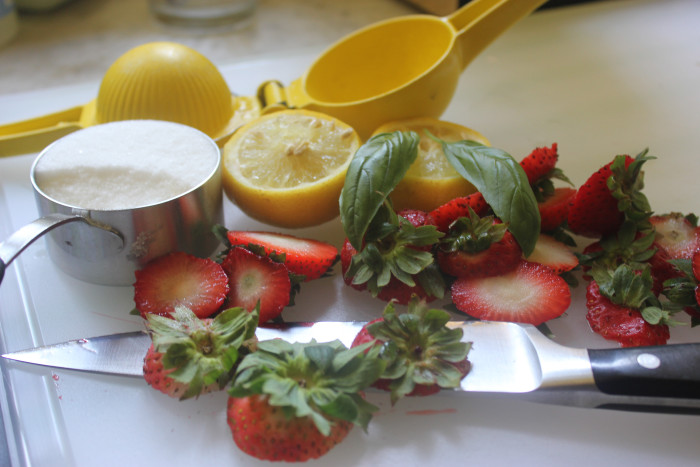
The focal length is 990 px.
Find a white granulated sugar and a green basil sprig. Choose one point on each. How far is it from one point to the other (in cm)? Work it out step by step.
White granulated sugar: pixel (126, 164), depth ≈ 37.0 cm
Green basil sprig: pixel (374, 179), depth ≈ 35.0 cm
Difference in the image plane ≈ 9.3 cm
Depth difference = 37.0 − 35.0 = 2.0 cm
Distance = √(difference in the image plane² + depth difference²) = √(9.3² + 2.0²) = 9.5 cm
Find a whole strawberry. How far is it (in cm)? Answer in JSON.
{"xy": [299, 397], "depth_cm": 28.9}
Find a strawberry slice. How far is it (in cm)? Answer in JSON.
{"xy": [514, 295], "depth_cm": 34.1}
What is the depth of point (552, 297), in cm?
33.8
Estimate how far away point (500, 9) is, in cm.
42.8
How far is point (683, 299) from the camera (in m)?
0.341
